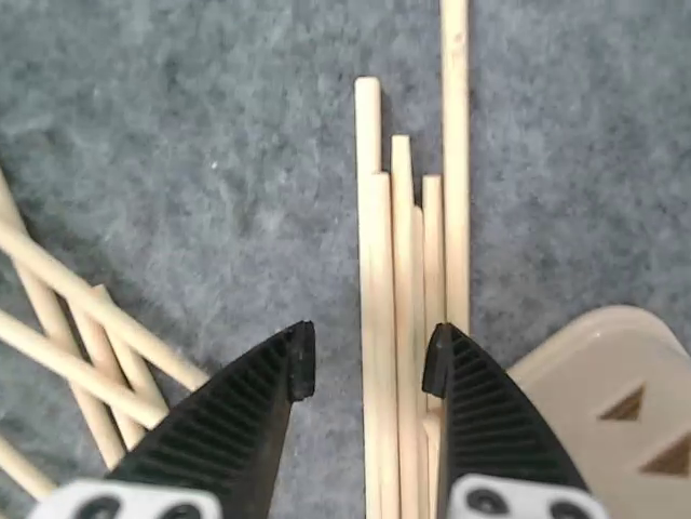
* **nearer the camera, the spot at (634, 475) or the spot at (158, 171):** The spot at (634, 475).
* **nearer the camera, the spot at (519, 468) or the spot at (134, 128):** The spot at (519, 468).
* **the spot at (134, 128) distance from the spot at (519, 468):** 11cm.
